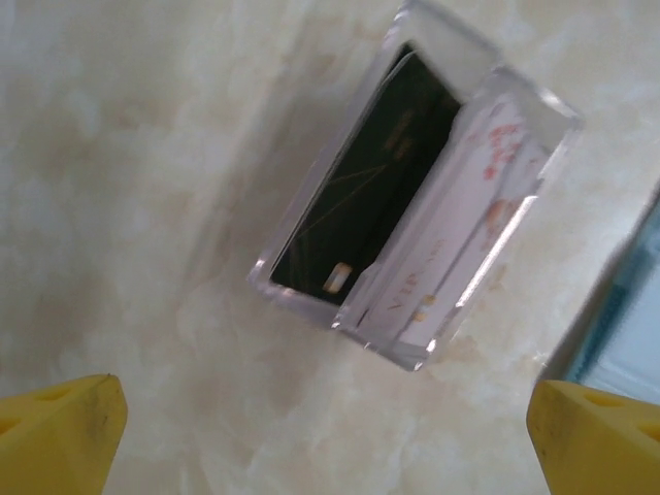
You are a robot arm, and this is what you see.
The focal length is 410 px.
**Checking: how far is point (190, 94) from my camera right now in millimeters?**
195 millimeters.

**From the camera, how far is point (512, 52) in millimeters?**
173 millimeters.

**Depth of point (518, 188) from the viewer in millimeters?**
146 millimeters.

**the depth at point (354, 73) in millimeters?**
183 millimeters.

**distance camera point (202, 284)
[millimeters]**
202 millimeters.

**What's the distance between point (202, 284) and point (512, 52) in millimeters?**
177 millimeters.

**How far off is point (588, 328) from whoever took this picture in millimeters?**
175 millimeters.

